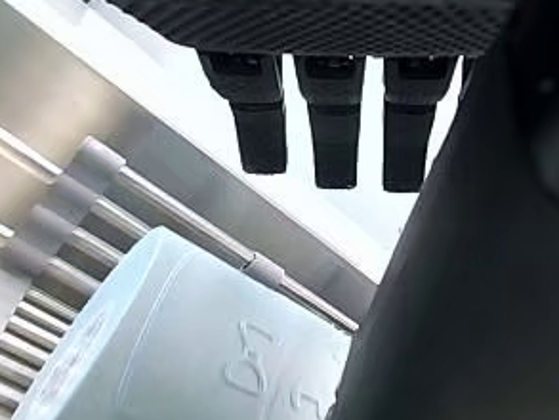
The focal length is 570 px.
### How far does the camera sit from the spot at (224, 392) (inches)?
4.9

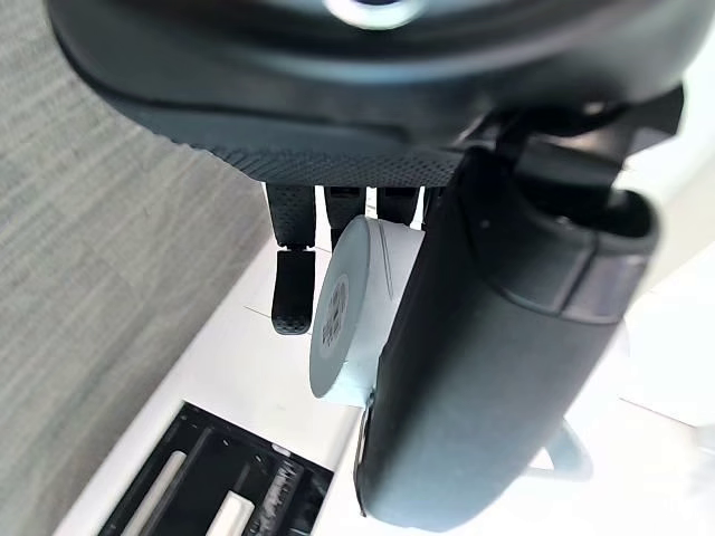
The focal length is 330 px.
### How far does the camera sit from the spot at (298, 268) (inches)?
5.4

